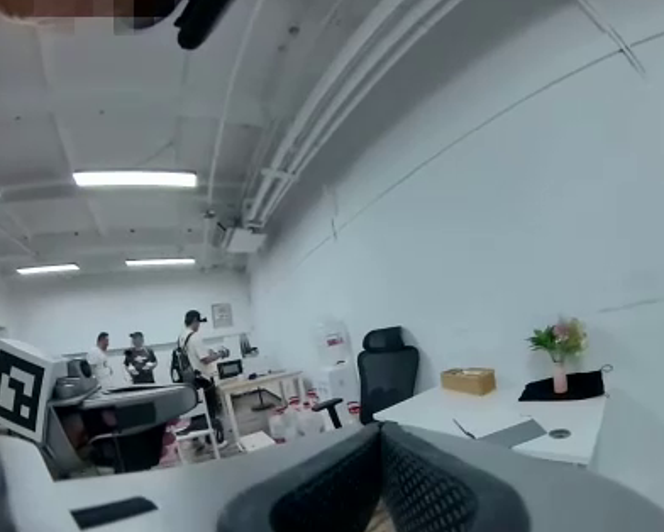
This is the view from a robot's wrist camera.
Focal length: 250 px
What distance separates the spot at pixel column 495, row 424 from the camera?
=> Around 643 mm
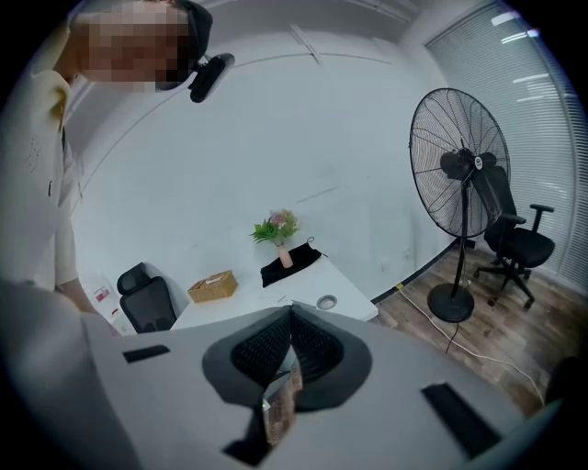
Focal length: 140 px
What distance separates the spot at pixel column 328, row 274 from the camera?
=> Around 551 mm
